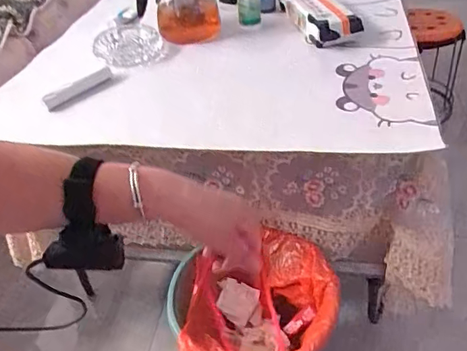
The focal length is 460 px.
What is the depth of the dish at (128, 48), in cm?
96.6
